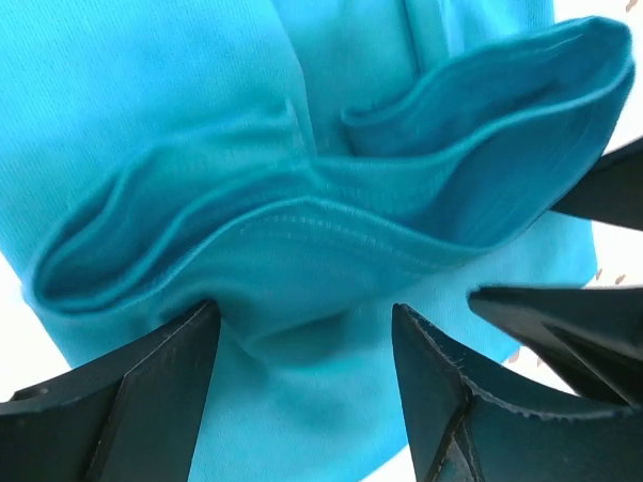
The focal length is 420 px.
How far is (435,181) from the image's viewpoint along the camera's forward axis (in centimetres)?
15.2

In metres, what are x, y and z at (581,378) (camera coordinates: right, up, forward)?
(0.083, -0.044, 0.131)

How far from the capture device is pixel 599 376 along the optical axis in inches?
4.48

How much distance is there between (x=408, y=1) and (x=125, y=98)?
0.356ft

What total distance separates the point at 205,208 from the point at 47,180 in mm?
44

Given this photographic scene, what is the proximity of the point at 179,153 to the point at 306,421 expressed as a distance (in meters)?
0.114

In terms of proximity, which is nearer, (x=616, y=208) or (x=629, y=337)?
(x=629, y=337)

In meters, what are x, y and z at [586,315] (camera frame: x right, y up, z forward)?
(0.066, -0.019, 0.102)

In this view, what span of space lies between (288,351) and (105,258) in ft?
0.236

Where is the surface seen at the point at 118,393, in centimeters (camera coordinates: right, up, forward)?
(-3.7, -2.8, 7.6)

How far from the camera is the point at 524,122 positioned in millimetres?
148

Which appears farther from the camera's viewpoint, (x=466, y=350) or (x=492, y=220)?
(x=492, y=220)

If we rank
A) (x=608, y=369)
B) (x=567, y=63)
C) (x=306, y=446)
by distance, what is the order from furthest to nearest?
1. (x=306, y=446)
2. (x=567, y=63)
3. (x=608, y=369)

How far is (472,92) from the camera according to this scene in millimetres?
159

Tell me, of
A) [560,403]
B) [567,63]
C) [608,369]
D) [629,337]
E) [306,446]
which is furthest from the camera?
[306,446]

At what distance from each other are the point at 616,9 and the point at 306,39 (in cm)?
17.8

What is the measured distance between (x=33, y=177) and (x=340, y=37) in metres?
0.110

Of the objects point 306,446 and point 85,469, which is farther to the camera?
point 306,446

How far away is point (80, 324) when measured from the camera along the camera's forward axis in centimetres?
12.6

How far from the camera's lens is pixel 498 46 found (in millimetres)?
150

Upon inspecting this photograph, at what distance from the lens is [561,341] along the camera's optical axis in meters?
0.120

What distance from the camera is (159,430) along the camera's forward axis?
9.4 cm

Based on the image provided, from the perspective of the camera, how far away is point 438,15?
0.159 metres
